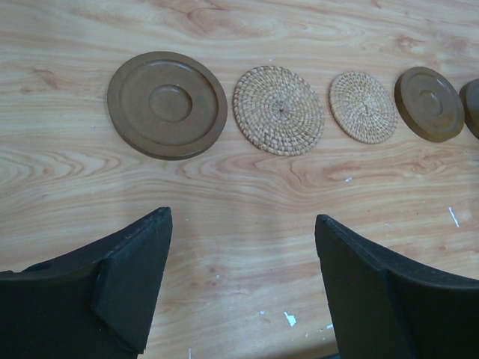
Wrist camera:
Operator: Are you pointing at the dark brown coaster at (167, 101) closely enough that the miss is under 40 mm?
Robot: no
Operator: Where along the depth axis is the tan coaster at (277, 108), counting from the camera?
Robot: 314 mm
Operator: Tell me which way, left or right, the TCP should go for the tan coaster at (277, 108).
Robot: right
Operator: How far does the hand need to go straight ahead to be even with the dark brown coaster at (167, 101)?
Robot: 153 mm
